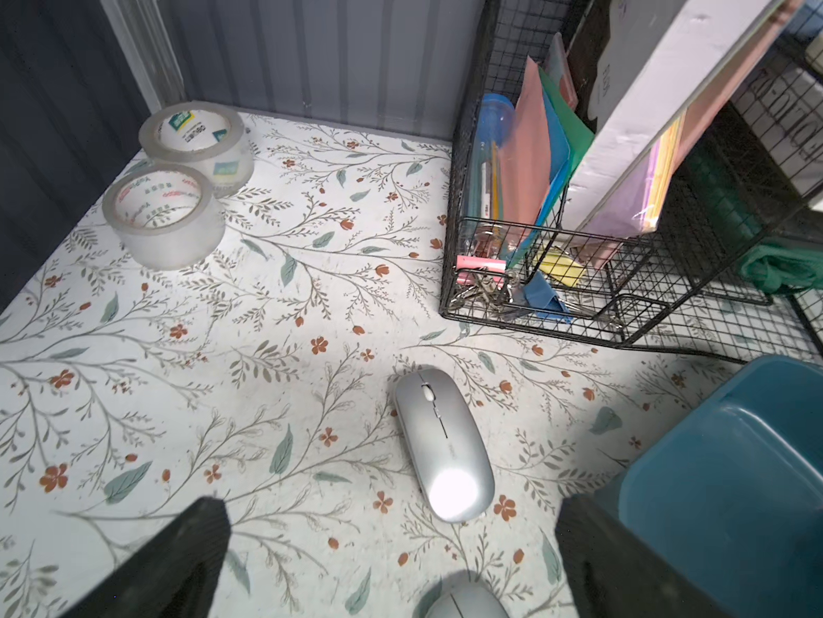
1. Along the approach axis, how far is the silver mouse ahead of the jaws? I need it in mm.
Counting only the direction the gripper points, the silver mouse is ahead of the jaw tips by 133 millimetres.
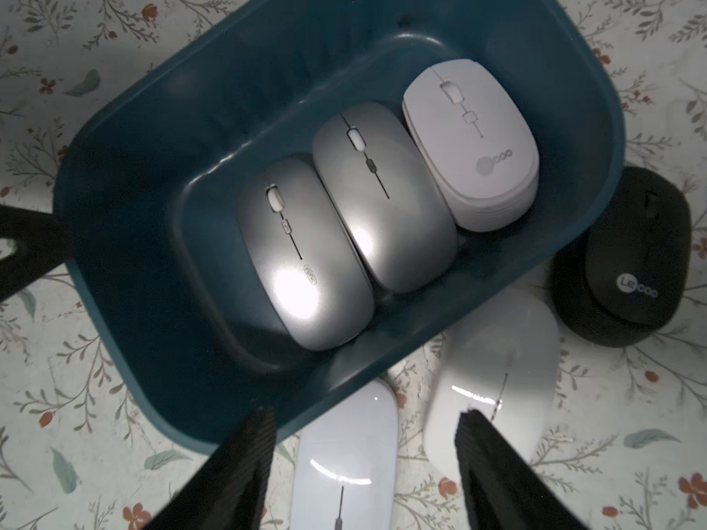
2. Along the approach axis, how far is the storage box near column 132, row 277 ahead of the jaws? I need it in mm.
Counting only the direction the gripper points, the storage box near column 132, row 277 is ahead of the jaw tips by 78 millimetres.
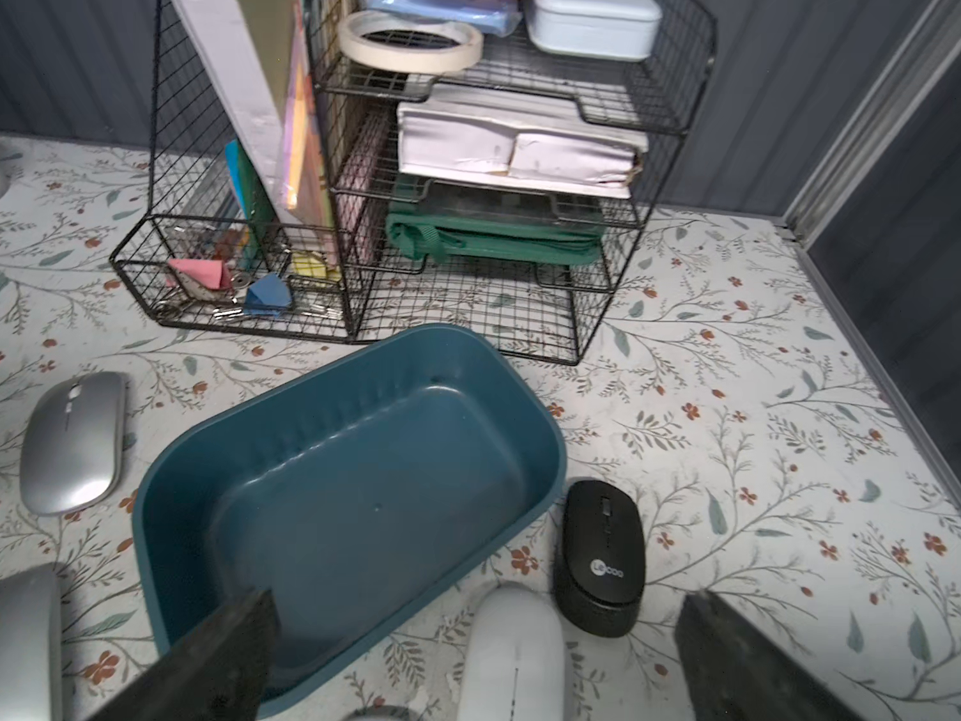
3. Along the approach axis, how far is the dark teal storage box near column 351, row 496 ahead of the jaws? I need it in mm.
Counting only the direction the gripper points, the dark teal storage box is ahead of the jaw tips by 186 millimetres.
